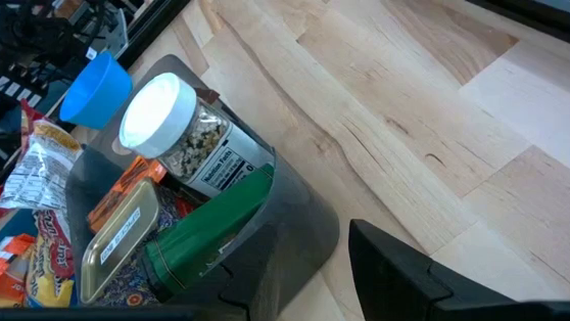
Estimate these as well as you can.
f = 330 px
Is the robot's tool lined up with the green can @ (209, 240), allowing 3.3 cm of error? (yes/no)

no

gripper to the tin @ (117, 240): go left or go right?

left

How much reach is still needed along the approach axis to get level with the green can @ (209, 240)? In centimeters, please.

4

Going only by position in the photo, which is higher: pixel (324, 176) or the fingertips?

pixel (324, 176)

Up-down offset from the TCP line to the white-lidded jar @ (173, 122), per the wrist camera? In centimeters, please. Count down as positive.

-3

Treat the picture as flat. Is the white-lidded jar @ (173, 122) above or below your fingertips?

above

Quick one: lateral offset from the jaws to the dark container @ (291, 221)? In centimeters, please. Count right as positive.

-1

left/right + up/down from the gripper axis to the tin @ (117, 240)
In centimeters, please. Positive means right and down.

(-11, 4)

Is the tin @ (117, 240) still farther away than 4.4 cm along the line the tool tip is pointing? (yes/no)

yes

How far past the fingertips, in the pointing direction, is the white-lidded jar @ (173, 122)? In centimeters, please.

6

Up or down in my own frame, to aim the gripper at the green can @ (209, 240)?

down

